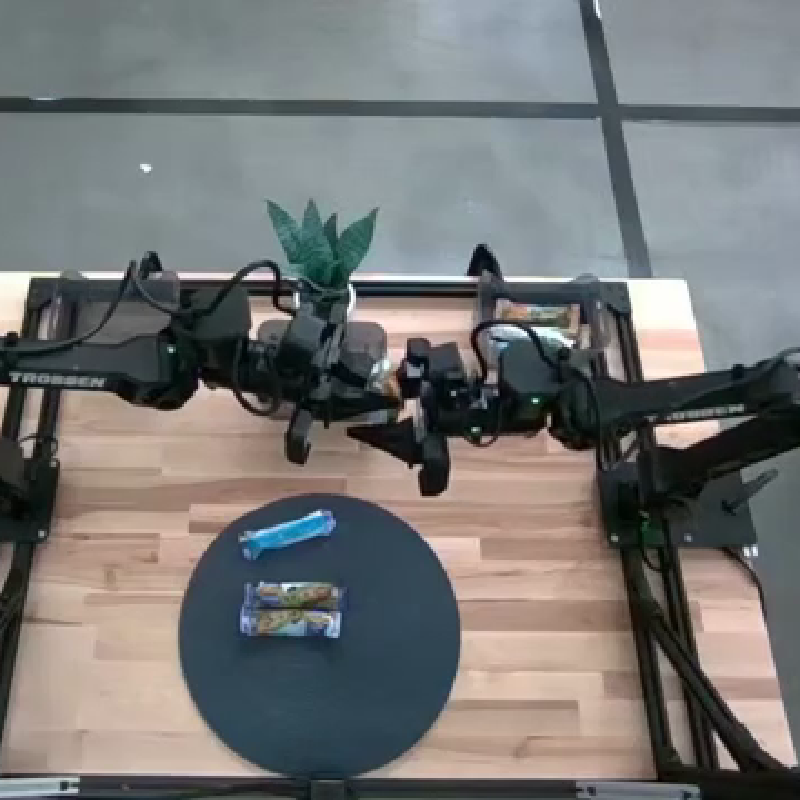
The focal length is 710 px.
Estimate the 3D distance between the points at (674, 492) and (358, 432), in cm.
43.4
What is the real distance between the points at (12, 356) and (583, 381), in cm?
58.0
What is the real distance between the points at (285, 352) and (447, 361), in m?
0.16
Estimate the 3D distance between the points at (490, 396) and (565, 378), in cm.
9.2
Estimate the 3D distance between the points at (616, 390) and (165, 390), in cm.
46.6
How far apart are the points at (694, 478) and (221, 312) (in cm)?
61.7
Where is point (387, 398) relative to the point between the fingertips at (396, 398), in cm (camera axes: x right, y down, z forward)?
-1.0, 0.0, -0.9
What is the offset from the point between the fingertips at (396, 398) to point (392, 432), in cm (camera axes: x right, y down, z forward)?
-0.5, 3.4, 0.0
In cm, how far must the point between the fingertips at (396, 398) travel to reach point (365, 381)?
3.7
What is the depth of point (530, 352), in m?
0.68
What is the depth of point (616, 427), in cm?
72.7
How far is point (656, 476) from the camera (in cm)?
89.5
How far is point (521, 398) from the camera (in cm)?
69.0
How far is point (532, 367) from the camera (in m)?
0.68
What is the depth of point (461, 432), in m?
0.75
